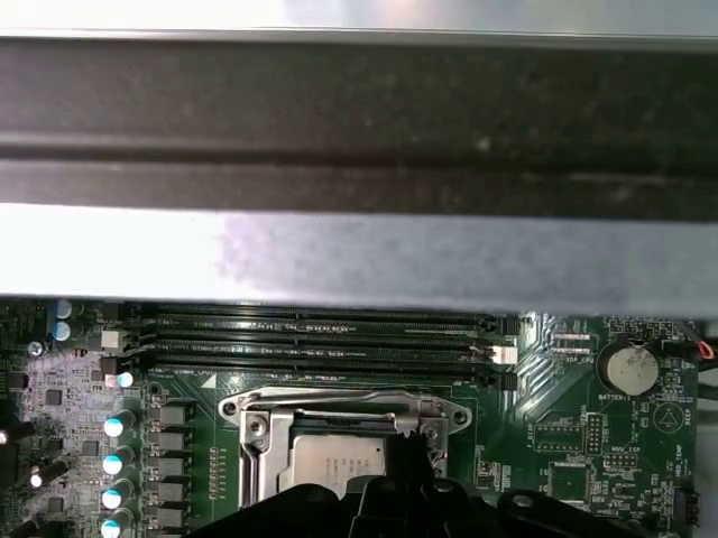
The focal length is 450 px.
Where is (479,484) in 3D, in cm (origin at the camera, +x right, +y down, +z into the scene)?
(5.0, 8.5, 18.0)

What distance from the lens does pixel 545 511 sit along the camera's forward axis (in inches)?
3.74

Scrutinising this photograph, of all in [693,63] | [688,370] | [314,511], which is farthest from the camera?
[688,370]

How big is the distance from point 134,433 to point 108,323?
4.7cm

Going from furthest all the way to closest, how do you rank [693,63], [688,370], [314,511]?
[688,370] > [314,511] > [693,63]

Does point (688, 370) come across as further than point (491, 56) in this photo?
Yes

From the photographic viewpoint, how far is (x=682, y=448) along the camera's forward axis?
7.03 inches

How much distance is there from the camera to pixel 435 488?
107 mm

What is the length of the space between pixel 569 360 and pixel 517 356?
0.021 meters

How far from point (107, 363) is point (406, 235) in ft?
0.554

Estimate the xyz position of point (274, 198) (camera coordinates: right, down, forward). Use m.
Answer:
(-0.006, -0.006, 0.032)

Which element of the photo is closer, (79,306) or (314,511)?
(314,511)

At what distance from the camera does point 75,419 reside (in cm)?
18.4

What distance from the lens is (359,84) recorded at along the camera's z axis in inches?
1.18

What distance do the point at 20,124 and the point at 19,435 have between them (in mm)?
201

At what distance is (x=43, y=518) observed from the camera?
0.185m

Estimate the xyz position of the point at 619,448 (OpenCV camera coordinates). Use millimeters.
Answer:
(107, 70, 179)

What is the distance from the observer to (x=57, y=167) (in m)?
0.032

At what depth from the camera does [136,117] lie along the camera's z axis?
3.1 cm

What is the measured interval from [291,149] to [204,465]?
0.605 ft

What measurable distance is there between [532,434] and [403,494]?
0.100m

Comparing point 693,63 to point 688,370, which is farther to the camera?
point 688,370

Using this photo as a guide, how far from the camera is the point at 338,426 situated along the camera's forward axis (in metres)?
0.178
